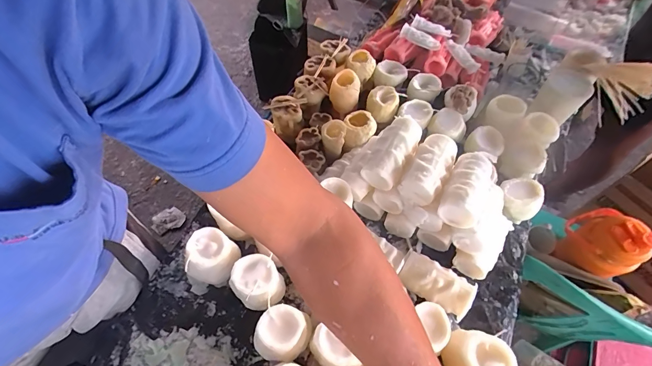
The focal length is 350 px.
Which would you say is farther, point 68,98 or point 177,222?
point 177,222

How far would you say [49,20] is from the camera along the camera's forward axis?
0.499 feet

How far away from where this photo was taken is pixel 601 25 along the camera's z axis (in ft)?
3.851

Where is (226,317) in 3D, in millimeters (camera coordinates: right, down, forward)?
(-163, 219, 566)

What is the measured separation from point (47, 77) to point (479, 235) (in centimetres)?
54.5

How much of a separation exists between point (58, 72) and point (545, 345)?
1092 millimetres

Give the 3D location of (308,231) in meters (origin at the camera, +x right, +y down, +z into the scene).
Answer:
(-0.015, 0.043, 0.303)

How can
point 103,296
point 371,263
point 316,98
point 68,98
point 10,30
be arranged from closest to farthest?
point 10,30, point 68,98, point 371,263, point 103,296, point 316,98

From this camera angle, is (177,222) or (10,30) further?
(177,222)

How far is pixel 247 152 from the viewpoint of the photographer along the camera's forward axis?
24.8cm

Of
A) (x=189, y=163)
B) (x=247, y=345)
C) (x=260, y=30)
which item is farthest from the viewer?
(x=260, y=30)

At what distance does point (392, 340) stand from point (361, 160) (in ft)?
1.160

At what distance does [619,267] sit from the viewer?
765 millimetres

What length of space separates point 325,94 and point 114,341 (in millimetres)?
574

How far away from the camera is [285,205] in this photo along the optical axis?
0.921 feet

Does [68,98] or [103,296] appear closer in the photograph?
[68,98]

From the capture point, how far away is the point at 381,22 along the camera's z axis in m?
0.932

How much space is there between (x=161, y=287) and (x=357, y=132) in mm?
447

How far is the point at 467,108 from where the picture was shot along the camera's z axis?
73.0 centimetres

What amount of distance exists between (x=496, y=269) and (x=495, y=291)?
0.038 meters

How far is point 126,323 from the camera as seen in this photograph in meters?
0.552

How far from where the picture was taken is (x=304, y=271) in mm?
322

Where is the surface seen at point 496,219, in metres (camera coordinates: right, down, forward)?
(0.293, 0.063, 0.593)
